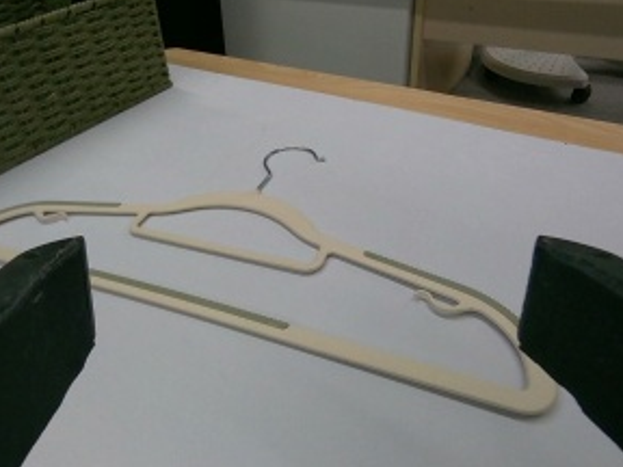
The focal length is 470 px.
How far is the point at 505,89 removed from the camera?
6.187 feet

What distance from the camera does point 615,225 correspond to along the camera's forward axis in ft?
1.079

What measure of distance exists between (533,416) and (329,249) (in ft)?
0.485

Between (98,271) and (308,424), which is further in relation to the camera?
(98,271)

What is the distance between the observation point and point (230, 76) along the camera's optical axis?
0.576 m

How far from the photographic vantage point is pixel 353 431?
225 mm

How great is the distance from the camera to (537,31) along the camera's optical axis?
1.339 meters

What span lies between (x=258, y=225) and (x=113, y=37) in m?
0.295

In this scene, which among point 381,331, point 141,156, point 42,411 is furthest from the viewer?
point 141,156

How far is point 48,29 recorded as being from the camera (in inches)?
16.44

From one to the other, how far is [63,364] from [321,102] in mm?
459

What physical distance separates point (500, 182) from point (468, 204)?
0.039 m

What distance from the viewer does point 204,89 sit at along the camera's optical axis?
550mm

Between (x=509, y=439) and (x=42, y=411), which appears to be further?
(x=509, y=439)

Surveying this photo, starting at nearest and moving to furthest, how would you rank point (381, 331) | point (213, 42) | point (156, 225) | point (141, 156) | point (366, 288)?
1. point (381, 331)
2. point (366, 288)
3. point (156, 225)
4. point (141, 156)
5. point (213, 42)

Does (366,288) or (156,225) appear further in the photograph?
(156,225)

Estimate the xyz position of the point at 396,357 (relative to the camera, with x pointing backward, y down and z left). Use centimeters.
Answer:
(-25.3, 6.5, -4.4)

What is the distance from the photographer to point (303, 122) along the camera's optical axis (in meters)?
0.472

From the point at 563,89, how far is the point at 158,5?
149.2cm

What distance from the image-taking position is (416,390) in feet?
0.789

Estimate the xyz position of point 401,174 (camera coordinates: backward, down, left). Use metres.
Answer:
(-0.390, -0.048, -0.072)

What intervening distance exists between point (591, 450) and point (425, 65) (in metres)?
1.542

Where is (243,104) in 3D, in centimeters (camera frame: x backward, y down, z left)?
(-51.1, -14.2, 7.6)
